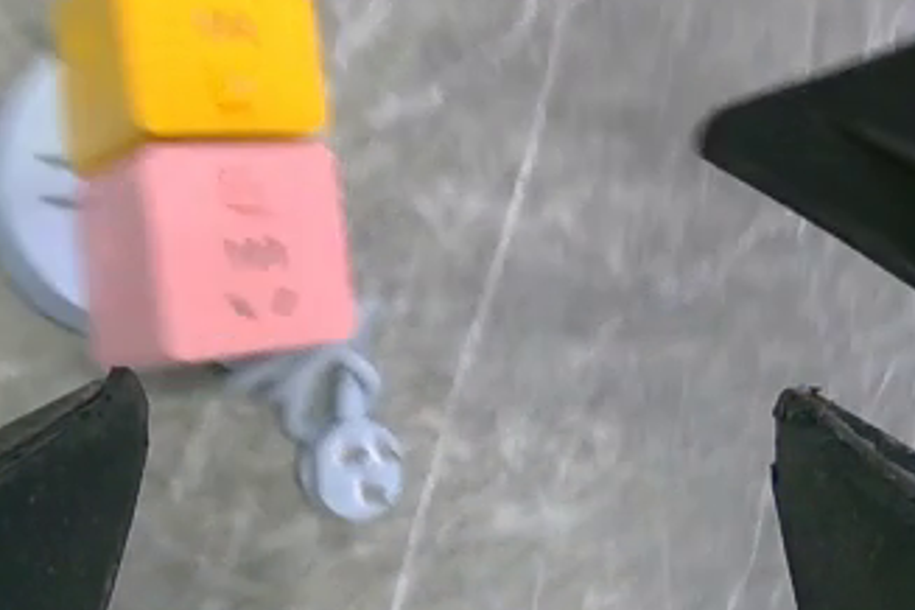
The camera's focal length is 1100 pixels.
Input: If the gripper sweeps from the far left of the camera view to the far right, does it pass the pink socket cube at 219,253 after or before passing its current position?
Output: Before.
Input: If we want the yellow cube at 191,29 and the small grey plug at 356,471 less likely to touch, which way should the small grey plug at 356,471 be nudged sideways in the picture, left or right?
Output: Right.
Input: If a wiper moved rightward across the whole photo, which would it pass later, the yellow cube at 191,29 or the small grey plug at 356,471?
Output: The small grey plug.
Input: Nudging the pink socket cube at 219,253 sideways with fingers on its right side in the camera's view: toward the gripper or away from the gripper?
Output: Away from the gripper.
